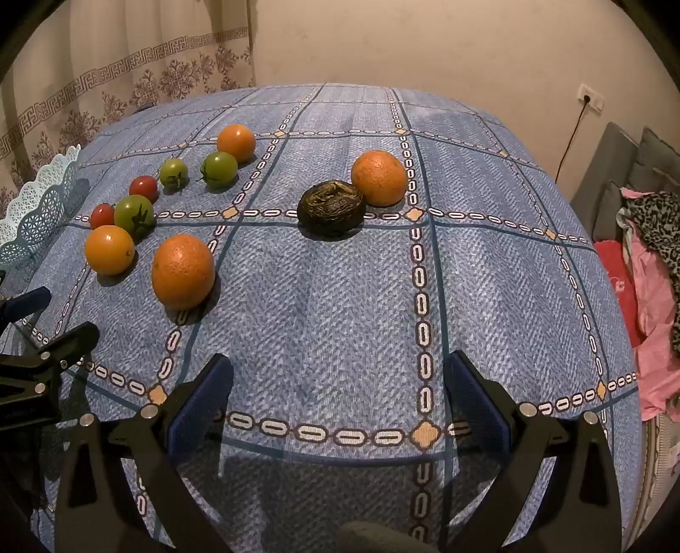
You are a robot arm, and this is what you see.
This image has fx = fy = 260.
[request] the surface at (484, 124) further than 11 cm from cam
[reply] yes
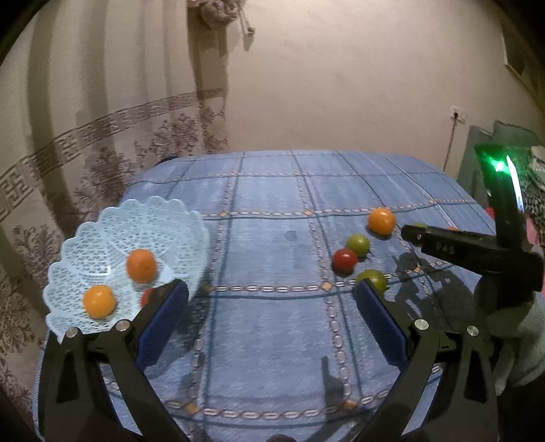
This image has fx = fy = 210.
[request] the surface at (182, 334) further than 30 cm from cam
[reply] no
